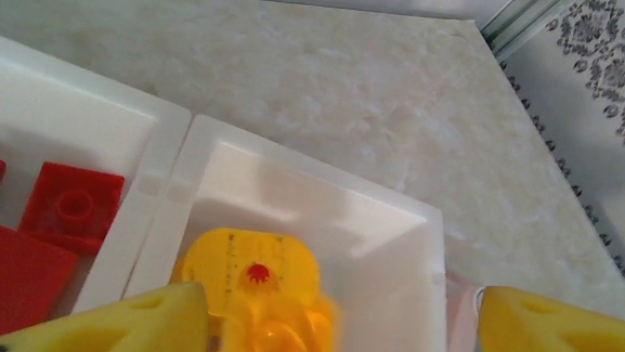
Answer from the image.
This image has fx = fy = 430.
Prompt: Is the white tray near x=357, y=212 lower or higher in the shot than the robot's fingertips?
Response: Higher.

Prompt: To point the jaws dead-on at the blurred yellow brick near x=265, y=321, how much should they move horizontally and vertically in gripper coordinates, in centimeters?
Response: Left: 3.1 centimeters, down: 6.4 centimeters.

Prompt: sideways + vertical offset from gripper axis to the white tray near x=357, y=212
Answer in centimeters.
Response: Right: 0.7 centimeters, down: 3.9 centimeters.

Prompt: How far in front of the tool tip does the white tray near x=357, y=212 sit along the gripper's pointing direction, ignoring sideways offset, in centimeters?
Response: 9.4 centimeters.

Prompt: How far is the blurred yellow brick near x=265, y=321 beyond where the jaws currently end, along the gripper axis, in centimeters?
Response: 5.3 centimeters.

